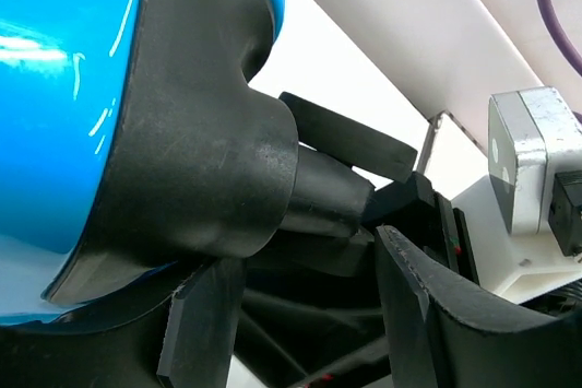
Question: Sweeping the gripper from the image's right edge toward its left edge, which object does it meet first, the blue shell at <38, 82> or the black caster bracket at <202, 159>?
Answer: the black caster bracket

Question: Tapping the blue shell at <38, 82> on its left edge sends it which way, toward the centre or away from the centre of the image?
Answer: toward the centre

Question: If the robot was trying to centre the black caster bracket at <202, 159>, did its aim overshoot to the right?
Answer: yes

